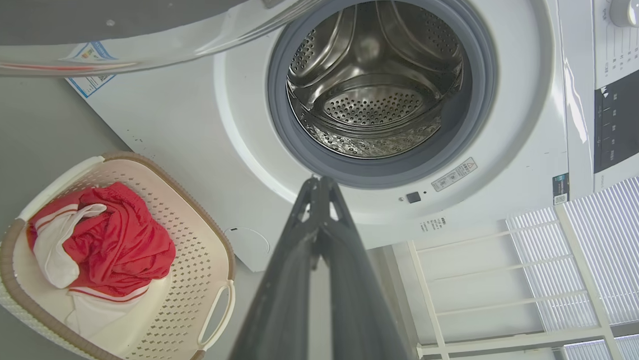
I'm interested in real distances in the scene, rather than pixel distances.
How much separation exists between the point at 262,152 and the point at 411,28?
19.29 inches

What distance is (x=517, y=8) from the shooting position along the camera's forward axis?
1.067 feet

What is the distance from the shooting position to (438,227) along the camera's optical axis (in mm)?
545

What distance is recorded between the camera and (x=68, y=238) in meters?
0.363

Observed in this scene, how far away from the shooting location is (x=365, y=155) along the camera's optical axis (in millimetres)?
555

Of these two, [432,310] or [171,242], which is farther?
[432,310]

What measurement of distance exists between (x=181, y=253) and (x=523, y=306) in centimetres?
152.9

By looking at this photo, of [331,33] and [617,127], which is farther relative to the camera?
[331,33]

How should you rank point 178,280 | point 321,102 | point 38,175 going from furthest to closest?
point 321,102 → point 178,280 → point 38,175

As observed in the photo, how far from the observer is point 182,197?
480 millimetres

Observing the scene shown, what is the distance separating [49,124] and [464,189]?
73.8 cm

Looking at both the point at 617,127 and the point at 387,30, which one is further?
the point at 387,30

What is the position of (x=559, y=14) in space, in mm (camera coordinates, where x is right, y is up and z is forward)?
(300, 206, 314)

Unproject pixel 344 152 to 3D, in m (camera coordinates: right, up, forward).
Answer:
(0.051, 0.056, 0.558)

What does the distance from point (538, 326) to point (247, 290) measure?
1.354 m

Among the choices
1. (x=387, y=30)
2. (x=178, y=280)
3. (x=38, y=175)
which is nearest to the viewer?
(x=38, y=175)

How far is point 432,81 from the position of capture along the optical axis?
2.388 feet

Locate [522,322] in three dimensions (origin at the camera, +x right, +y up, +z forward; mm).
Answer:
(960, -675, 1267)

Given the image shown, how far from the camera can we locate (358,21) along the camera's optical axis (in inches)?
27.24

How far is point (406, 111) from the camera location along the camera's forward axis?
776 millimetres

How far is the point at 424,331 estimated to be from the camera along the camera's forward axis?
59.21 inches

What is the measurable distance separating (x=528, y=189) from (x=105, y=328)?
28.88 inches

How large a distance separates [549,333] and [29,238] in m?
1.771
